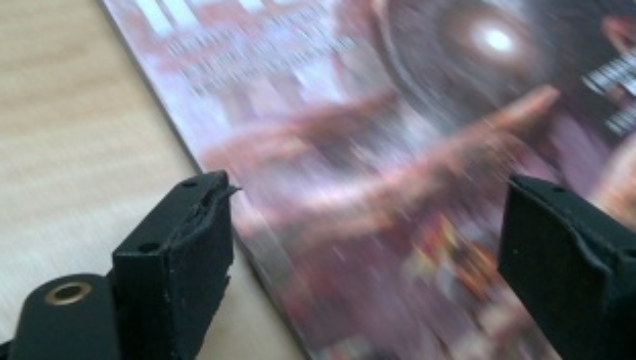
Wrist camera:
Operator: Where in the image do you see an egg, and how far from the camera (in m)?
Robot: Not in the image.
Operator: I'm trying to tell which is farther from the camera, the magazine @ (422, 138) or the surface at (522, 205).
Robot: The magazine @ (422, 138).
